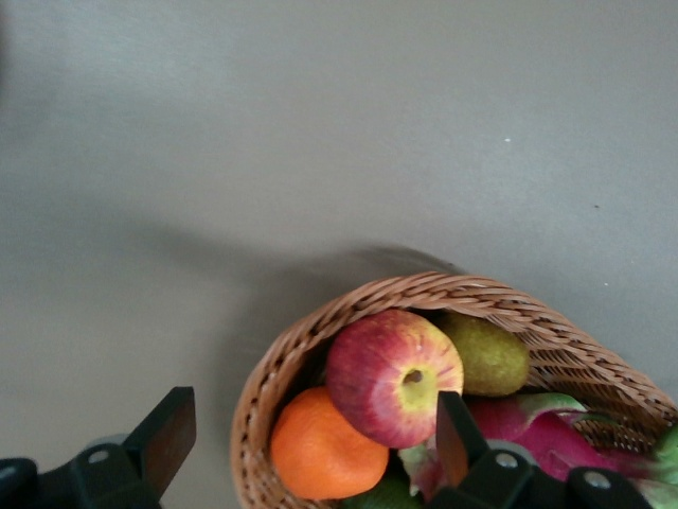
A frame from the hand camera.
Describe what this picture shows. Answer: A woven basket of assorted fruit sits on a plain grey surface, with the dark jaws of a gripper at the bottom of the view.
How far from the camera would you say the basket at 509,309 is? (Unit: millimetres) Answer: 243 millimetres
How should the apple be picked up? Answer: Grip its sides gently to avoid bruising.
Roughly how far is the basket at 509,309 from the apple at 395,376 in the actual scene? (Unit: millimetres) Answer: 88 millimetres
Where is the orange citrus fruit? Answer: It is in the wicker container, next to the red and yellow apple.
